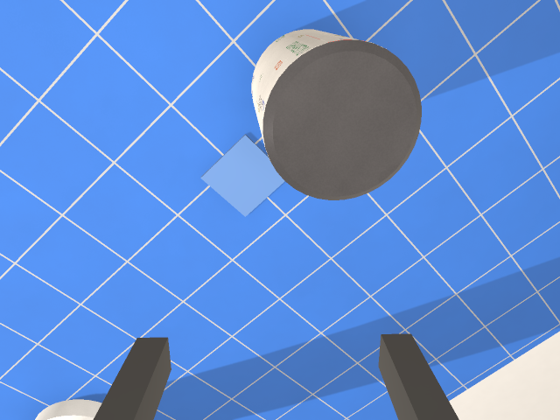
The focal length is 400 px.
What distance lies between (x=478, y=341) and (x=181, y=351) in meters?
0.298

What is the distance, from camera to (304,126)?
0.177 meters

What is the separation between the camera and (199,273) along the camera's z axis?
1.102ft

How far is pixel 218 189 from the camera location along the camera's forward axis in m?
0.301

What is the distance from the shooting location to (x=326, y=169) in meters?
0.187

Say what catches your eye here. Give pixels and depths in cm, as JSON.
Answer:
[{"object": "can", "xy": [335, 113], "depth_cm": 17.6}, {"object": "tile", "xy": [243, 176], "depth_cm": 29.9}]

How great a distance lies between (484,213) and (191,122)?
253 millimetres

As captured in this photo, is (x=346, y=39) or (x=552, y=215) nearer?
(x=346, y=39)

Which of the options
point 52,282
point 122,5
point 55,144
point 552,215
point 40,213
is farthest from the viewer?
point 552,215

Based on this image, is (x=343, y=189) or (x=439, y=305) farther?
(x=439, y=305)

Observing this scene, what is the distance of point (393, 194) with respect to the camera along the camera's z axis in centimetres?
32.3

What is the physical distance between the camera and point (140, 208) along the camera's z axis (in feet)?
0.997

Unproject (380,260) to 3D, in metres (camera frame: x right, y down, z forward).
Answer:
(0.088, 0.044, 0.351)

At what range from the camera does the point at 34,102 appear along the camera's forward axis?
0.262 metres

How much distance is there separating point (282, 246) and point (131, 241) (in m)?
0.120

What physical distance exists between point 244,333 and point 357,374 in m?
0.133

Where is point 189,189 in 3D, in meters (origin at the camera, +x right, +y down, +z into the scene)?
(-0.068, -0.015, 0.301)

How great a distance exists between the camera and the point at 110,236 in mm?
311
